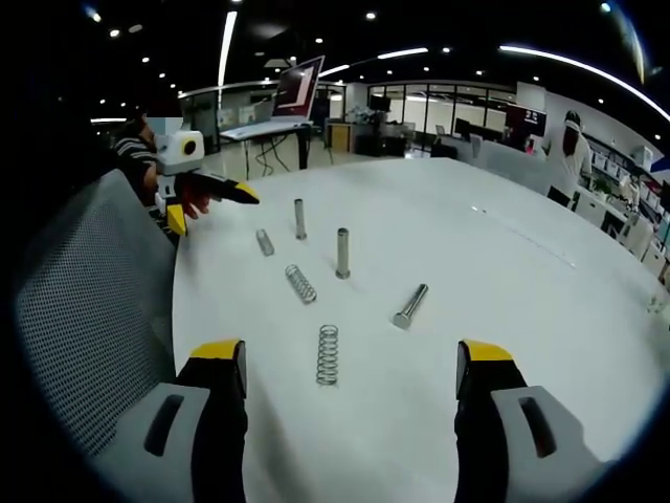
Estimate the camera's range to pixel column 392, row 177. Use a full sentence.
The distance from the camera to pixel column 392, row 177 comes out to 63.6cm.
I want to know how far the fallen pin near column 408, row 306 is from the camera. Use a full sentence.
Seen from the camera, the fallen pin near column 408, row 306 lies at a depth of 20.8cm.
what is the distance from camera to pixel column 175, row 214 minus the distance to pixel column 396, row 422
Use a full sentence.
The additional distance from the camera to pixel column 175, row 214, beyond pixel column 396, row 422, is 9.1cm.
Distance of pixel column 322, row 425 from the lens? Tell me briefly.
Pixel column 322, row 425 lies at roughly 11.9cm from the camera.
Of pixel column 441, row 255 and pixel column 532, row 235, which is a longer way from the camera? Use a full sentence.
Seen from the camera, of pixel column 441, row 255 and pixel column 532, row 235 the further one is pixel column 532, row 235.
